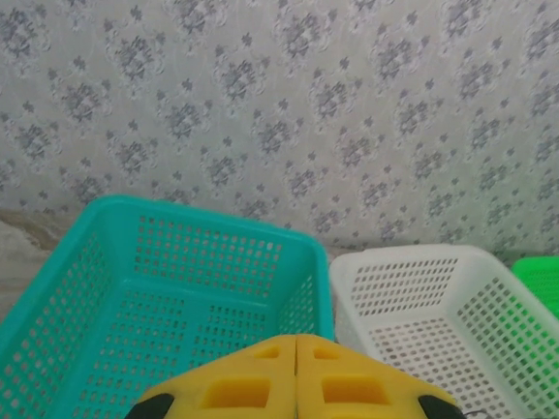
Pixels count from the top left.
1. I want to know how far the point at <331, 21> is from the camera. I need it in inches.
Approximately 16.4in.
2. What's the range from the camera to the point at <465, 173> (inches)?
About 22.3in from the camera.
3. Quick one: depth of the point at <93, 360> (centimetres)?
Its depth is about 37.8cm.
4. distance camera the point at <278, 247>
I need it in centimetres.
Around 44.8cm.
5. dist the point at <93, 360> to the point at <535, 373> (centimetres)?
~49.5cm
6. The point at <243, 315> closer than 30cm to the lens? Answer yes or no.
no
